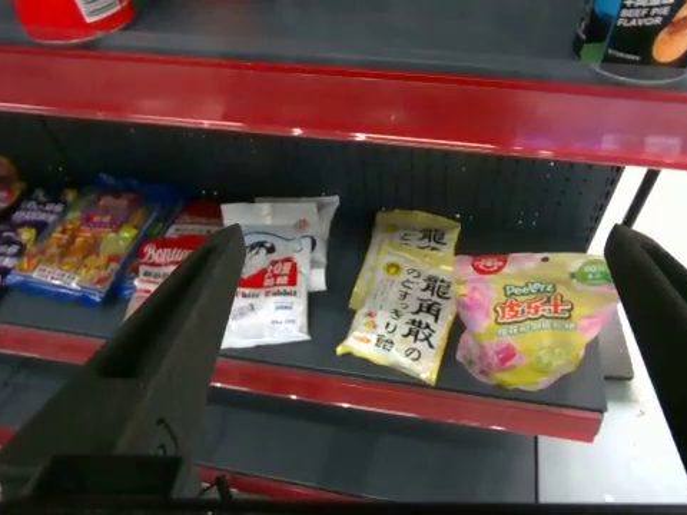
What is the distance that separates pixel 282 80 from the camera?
0.275 m

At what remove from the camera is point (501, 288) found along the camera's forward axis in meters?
0.475

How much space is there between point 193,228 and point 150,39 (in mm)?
484

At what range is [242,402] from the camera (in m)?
1.026

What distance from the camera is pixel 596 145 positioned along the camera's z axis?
0.804 feet

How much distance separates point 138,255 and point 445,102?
628mm

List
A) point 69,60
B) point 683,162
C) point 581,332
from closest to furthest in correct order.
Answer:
point 683,162
point 69,60
point 581,332

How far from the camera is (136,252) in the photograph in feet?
2.477

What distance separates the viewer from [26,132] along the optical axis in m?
0.836

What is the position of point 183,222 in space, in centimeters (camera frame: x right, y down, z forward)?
(-25.3, -5.6, 78.7)

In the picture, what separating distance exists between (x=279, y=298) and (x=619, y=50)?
50.8cm

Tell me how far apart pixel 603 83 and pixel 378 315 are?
1.428 feet

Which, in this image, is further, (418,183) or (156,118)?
(418,183)

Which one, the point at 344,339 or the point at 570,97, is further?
the point at 344,339

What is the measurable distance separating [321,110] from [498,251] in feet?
1.647

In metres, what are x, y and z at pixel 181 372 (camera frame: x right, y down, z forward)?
(-0.030, 0.022, 0.092)

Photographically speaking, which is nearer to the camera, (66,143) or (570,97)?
(570,97)

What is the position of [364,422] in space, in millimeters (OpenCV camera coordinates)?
(47, 343, 972)

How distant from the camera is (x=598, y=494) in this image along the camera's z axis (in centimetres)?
94.9

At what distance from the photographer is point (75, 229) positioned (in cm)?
77.6

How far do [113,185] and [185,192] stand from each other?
0.375ft

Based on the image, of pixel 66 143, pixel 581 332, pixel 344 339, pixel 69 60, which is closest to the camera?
pixel 69 60

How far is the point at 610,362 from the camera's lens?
109.7 cm
